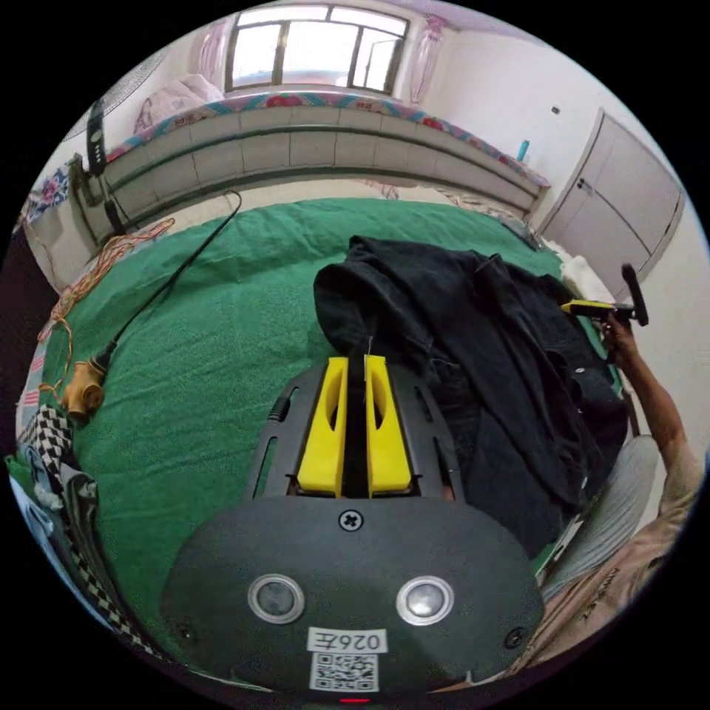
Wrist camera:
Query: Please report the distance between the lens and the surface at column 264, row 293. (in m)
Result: I'd say 0.253 metres.
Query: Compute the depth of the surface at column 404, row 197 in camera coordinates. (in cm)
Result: Approximately 50.4 centimetres.
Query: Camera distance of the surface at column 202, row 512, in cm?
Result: Its depth is about 12.7 centimetres.
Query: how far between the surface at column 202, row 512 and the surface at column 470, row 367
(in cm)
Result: They're about 31.9 centimetres apart.
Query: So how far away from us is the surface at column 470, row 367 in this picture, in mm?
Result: The camera is 223 millimetres from the surface at column 470, row 367.
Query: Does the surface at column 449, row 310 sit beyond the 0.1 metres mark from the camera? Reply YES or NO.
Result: YES
